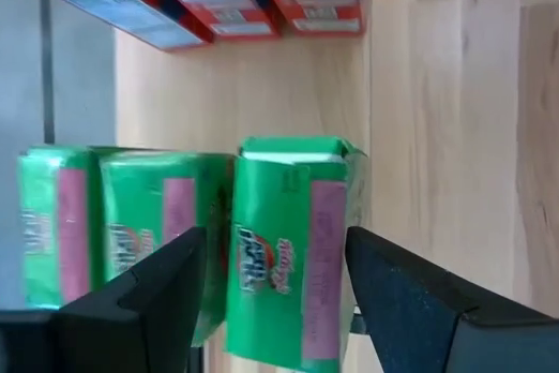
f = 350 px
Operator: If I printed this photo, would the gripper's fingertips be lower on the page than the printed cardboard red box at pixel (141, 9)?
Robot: Yes.
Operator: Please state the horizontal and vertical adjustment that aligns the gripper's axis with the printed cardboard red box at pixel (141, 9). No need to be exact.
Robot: Left by 7 cm, up by 8 cm.
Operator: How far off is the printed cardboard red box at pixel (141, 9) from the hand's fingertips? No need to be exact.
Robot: 15 cm.
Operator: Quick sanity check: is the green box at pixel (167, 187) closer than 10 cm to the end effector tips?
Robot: Yes.
